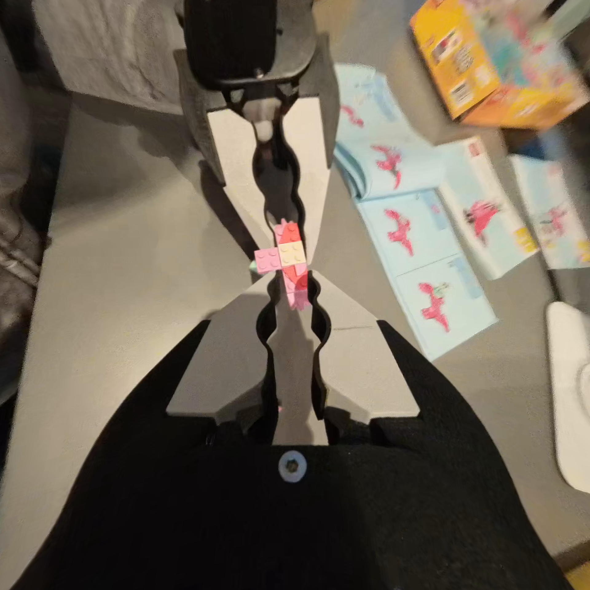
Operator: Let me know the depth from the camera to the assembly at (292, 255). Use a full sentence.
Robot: From the lens, the assembly at (292, 255) is about 164mm away.
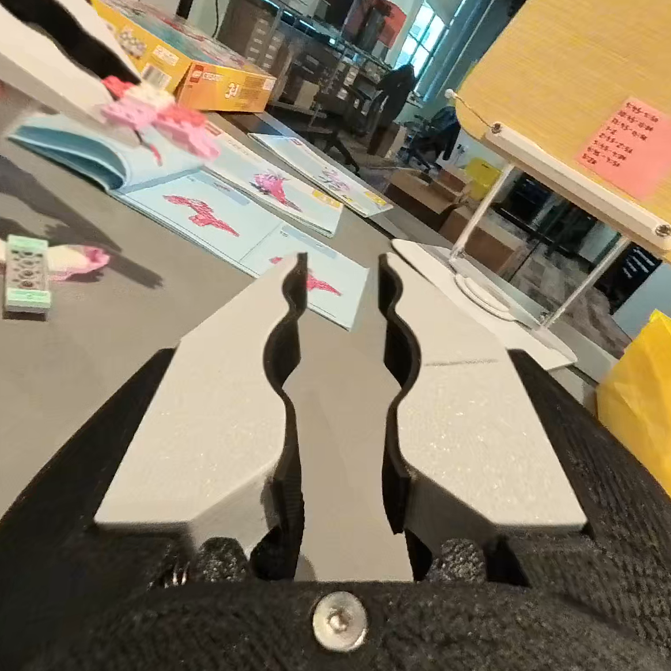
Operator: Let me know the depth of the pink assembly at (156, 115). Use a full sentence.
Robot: From the lens, the pink assembly at (156, 115) is about 202mm away.
